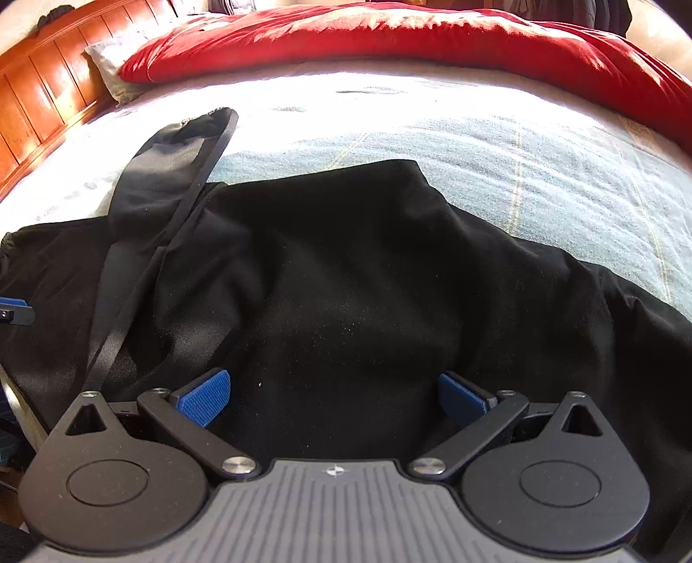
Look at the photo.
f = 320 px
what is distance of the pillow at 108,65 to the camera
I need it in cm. About 76 cm.
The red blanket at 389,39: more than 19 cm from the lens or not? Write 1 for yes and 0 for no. 1
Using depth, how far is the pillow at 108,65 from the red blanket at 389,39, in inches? About 44 in.
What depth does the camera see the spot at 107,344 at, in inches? About 7 in.
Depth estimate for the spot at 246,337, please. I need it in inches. About 7 in.
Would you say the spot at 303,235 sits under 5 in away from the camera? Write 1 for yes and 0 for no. 0
